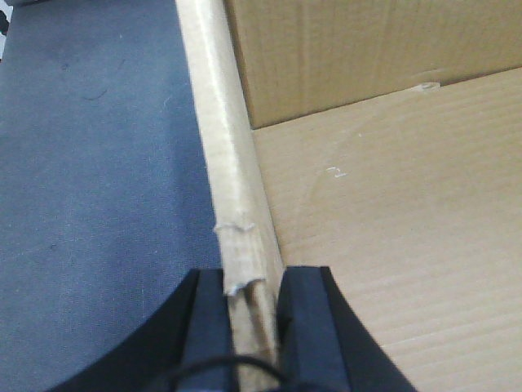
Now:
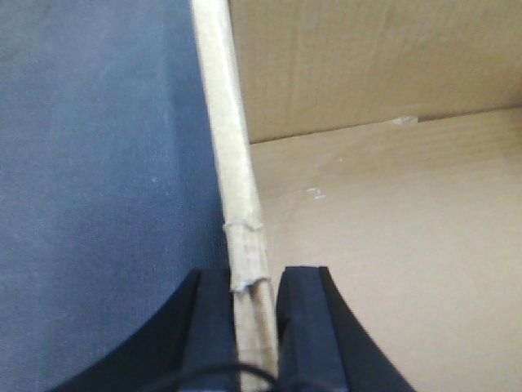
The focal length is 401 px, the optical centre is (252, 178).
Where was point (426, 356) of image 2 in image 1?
[486, 364]
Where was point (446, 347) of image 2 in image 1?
[507, 354]
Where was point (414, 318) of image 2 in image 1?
[470, 324]
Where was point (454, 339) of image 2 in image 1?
[515, 345]
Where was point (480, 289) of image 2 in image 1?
out of view
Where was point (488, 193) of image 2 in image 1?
out of view
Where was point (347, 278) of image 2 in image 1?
[393, 281]
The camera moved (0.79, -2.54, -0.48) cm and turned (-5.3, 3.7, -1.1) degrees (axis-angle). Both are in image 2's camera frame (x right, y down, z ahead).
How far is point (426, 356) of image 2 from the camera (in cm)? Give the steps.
In image 1: (486, 364)
Lens distortion: small
With the camera's turn undone = (486, 364) rotated by (5.3, -3.7, 1.1) degrees = (442, 319)
Disparity in y = 319 − 356 = -37 px
Pixels from centre = 319 − 178 = 141 px
Depth = (focal length × move down − pixels from centre × move ahead) ÷ disparity = (401 × (-2.54) − 141 × (-0.48)) ÷ (-37) = (-1018.54 − (-67.68)) ÷ (-37) = -950.86 ÷ (-37) = 25.7 cm
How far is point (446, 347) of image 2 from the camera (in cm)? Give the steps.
In image 1: (507, 354)
Lens distortion: small
With the camera's turn undone = (507, 354) rotated by (5.3, -3.7, 1.1) degrees = (461, 310)
Disparity in y = 310 − 347 = -37 px
Pixels from centre = 310 − 178 = 132 px
Depth = (focal length × move down − pixels from centre × move ahead) ÷ disparity = (401 × (-2.54) − 132 × (-0.48)) ÷ (-37) = (-1018.54 − (-63.36)) ÷ (-37) = -955.18 ÷ (-37) = 25.8 cm
